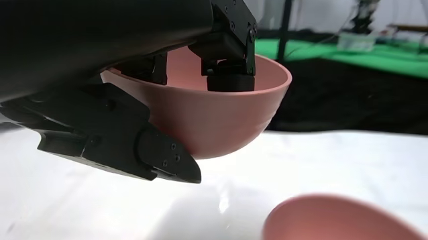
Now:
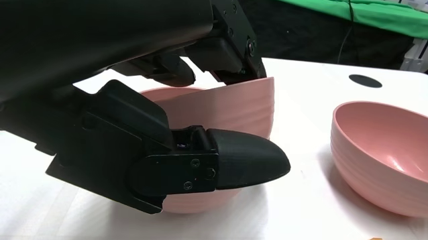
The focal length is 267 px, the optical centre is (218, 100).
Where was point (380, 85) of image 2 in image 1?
out of view
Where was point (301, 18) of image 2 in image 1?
[385, 82]
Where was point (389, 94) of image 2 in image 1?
out of view
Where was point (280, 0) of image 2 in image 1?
[360, 65]
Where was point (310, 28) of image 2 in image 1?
[396, 92]
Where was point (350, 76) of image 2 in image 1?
out of view
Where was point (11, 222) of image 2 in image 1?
out of view
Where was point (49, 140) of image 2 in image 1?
on the gripper
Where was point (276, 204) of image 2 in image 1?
out of view
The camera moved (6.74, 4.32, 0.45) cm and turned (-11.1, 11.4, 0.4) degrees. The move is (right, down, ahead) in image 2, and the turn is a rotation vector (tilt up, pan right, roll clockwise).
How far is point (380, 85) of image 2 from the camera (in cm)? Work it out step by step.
Same point in image 1: out of view, so can't triangulate
Depth ≈ 48.9 cm
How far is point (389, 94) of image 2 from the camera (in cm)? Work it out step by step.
Same point in image 1: out of view, so can't triangulate
Depth ≈ 45.7 cm
